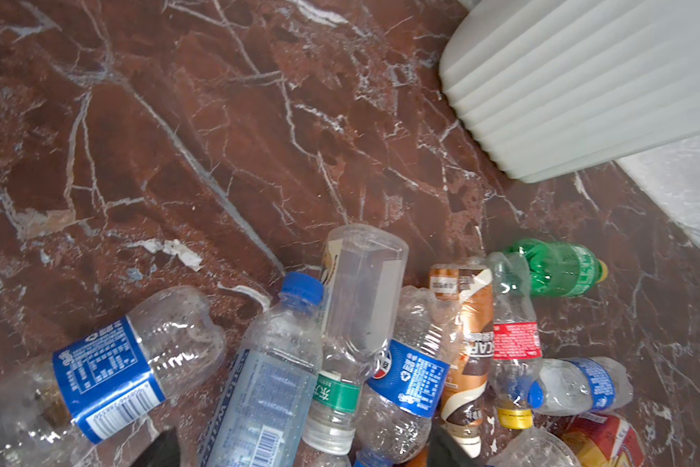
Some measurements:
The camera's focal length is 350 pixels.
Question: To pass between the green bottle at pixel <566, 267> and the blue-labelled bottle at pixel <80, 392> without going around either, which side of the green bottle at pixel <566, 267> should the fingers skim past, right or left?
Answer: left

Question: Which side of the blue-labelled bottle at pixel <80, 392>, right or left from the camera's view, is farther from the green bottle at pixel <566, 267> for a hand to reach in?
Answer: left

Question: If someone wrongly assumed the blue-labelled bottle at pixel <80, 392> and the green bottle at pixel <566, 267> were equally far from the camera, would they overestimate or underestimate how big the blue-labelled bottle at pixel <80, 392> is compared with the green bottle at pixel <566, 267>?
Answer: overestimate

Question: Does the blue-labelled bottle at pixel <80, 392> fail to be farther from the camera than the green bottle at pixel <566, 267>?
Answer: yes

